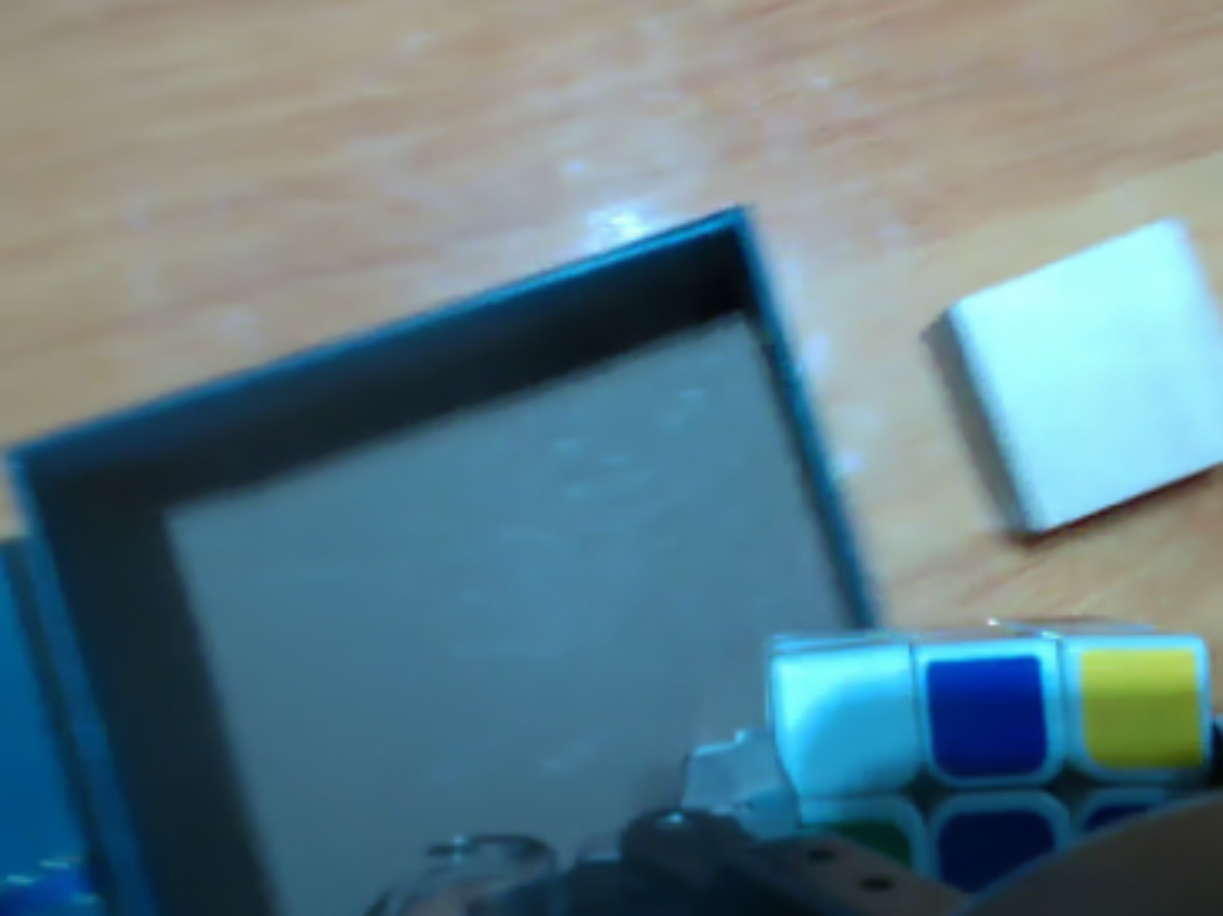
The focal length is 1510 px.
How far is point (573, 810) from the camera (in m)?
0.345
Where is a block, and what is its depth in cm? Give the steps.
Location: (1091, 349)
Opposite edges: (1054, 266), (1143, 493)
Span in the image = √((1143 - 1054)² + (493 - 266)²) = 244 px
Physical span ≈ 4.9 cm
Depth = focal length × physical span / span in the image = 1510 × 4.9 / 244 = 30.3 cm
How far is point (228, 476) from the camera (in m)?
0.347
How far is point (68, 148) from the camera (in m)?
0.360
